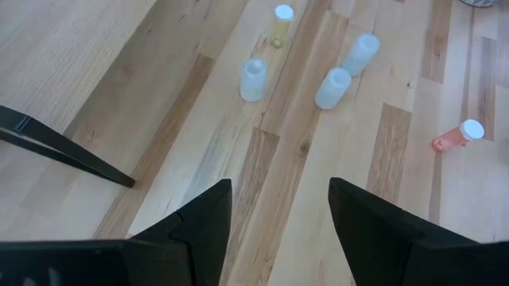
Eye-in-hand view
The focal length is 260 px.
> In a y-up frame laid over the photo, is the y component of the offset vector from the white labelled bottle at <336, 83> toward the small yellow bottle at <283, 11> positive or negative?
positive
> Turn the image upside down: which of the white labelled bottle at <336, 83> or the small yellow bottle at <283, 11> would now appear lower?
the small yellow bottle
